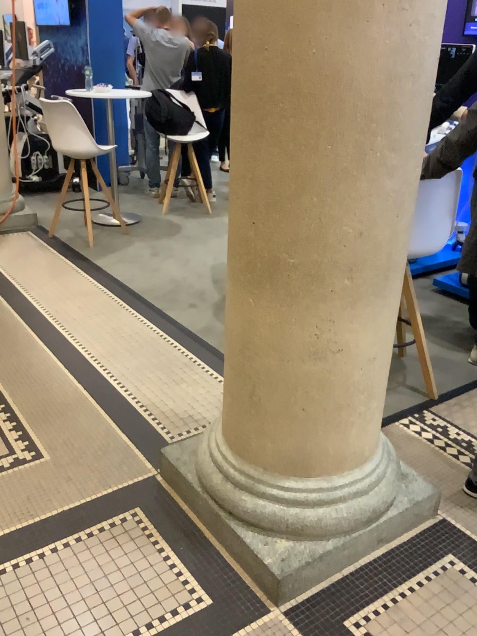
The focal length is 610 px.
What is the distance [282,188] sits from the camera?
1549 millimetres

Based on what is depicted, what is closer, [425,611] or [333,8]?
[333,8]

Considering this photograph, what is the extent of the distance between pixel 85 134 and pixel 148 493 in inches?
128

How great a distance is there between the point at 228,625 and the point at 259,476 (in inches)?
16.8

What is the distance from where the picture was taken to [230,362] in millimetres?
1857

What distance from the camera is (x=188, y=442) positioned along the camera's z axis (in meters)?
2.26

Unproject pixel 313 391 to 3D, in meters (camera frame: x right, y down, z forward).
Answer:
(0.22, 0.21, 1.76)

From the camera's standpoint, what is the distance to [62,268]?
14.4ft

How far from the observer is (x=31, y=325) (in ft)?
11.4

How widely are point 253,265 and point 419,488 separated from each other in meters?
1.03

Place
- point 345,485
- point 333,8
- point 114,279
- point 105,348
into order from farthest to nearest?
point 114,279, point 105,348, point 345,485, point 333,8

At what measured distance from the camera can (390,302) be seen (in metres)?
1.74

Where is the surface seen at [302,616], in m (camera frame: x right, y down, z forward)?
(0.18, 0.85, 1.73)

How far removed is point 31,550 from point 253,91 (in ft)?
5.01

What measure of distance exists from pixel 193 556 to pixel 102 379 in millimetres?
1196

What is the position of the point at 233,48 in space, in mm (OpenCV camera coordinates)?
(-11, -676, 1536)

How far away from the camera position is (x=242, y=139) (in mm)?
1593

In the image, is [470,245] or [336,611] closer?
[336,611]

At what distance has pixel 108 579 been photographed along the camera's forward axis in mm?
1840

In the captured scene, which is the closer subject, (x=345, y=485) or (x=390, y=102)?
(x=390, y=102)

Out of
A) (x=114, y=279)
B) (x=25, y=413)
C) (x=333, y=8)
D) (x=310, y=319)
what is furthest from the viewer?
(x=114, y=279)

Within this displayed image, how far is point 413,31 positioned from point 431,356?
2.16 m

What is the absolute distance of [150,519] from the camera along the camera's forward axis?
2.07 m
